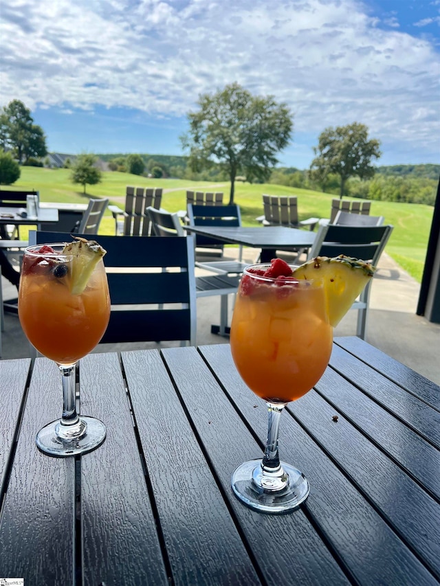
Tell me the actual length of the cocktail glass @ column 278, row 374.
I'd guess 18.8cm.
The orange cocktail drink @ column 66, row 328, length end to end?
It comes to about 18.4cm.
narrower than 10cm, the pineapple wedge garnish @ column 337, row 281? Reply YES or NO.
YES
